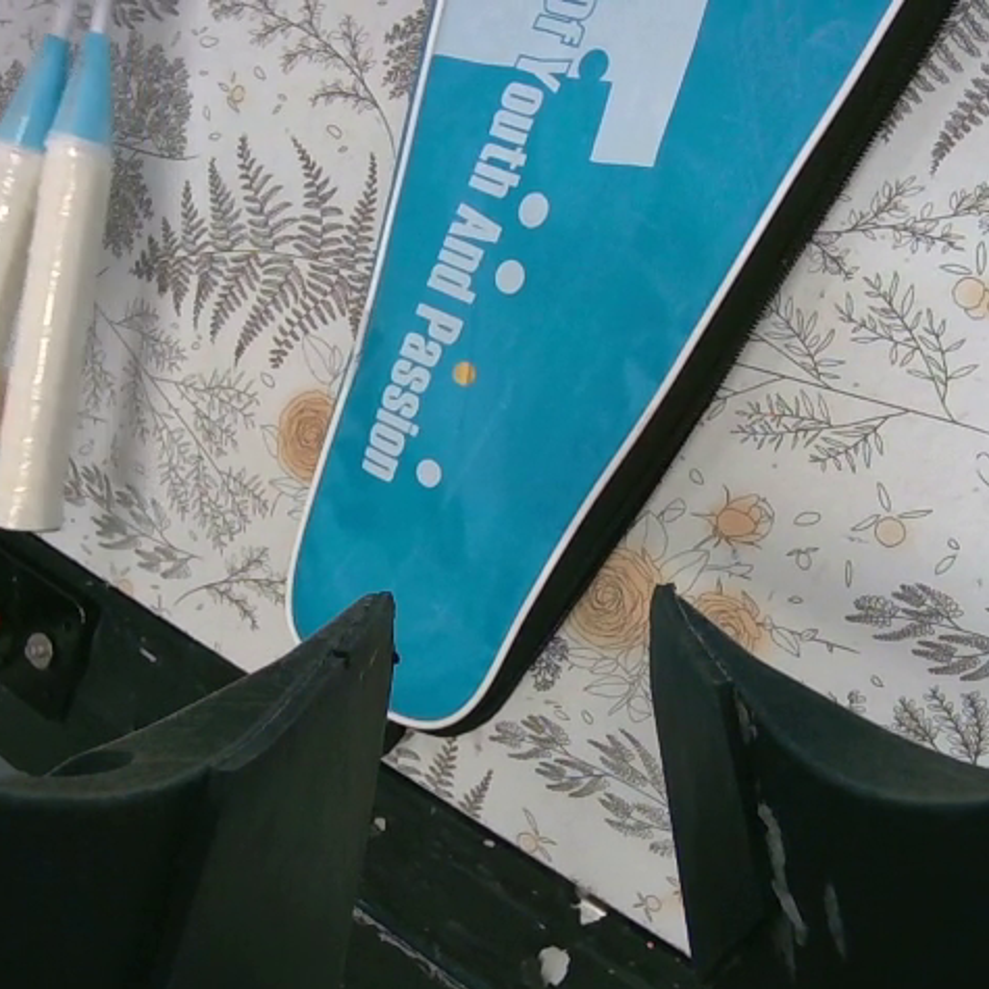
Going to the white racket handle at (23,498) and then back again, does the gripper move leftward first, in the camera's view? yes
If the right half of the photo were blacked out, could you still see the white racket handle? yes
